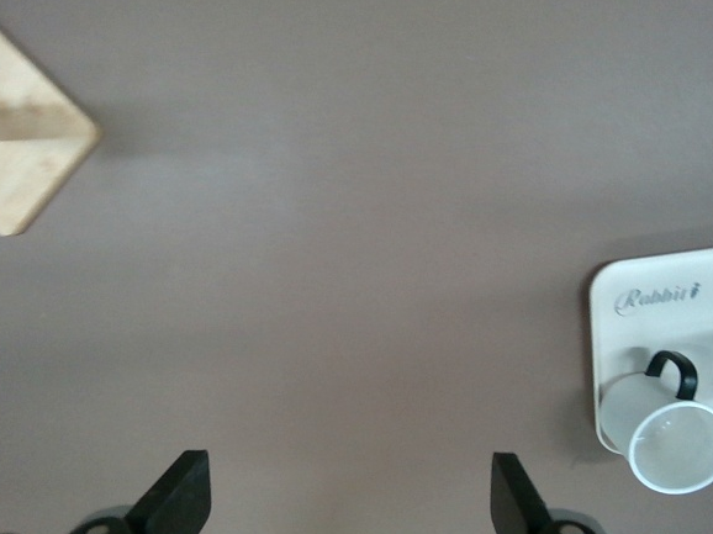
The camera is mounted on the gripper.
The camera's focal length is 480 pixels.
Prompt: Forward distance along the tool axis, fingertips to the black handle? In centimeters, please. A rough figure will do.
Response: Looking down the gripper's axis, the fingertips are behind the black handle by 28cm.

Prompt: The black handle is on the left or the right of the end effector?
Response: With respect to the fingers, the black handle is located on the right.

